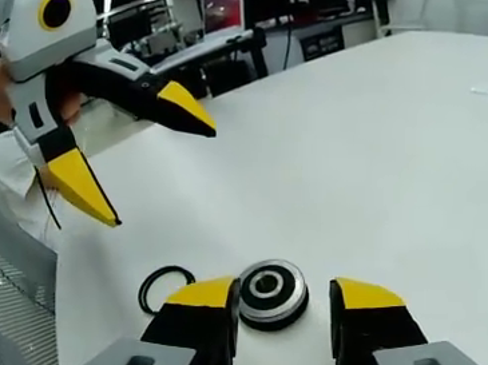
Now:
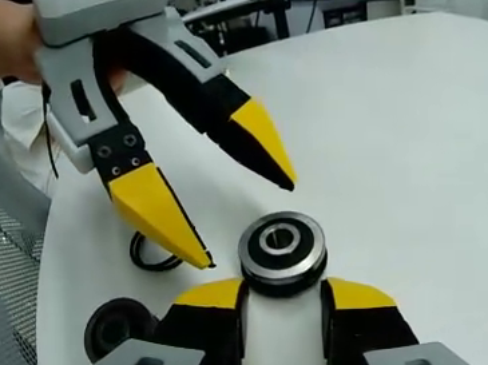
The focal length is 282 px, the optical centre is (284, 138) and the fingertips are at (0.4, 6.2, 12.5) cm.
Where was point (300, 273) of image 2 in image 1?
[285, 311]
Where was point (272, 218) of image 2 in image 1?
[259, 266]
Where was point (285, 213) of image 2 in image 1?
[270, 261]
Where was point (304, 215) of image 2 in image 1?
[286, 262]
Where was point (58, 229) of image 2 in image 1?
[67, 280]
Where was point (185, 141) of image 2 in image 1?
[167, 183]
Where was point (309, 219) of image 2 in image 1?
[291, 265]
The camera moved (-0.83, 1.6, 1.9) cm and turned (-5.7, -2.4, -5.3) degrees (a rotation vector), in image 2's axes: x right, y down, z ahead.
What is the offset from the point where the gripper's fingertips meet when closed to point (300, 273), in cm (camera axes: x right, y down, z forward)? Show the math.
Same point in image 1: (285, 311)
Lens distortion: too large to triangulate
Depth ≈ 11.2 cm
Right of the camera ≈ 0.7 cm
Down from the camera ≈ 5.8 cm
From the fingertips = (right, down, depth) − fingertips = (0.7, 5.8, 11.2) − (0.4, 6.2, 12.5) = (0.3, -0.4, -1.3) cm
Between the fingers? yes
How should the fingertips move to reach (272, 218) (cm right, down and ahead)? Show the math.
Same point in image 1: (259, 266)
Lens distortion: too large to triangulate
Depth ≈ 13.9 cm
Right of the camera ≈ -0.6 cm
Down from the camera ≈ 4.1 cm
From the fingertips = (right, down, depth) − fingertips = (-0.6, 4.1, 13.9) − (0.4, 6.2, 12.5) = (-1.0, -2.1, 1.4) cm
Between the fingers? no
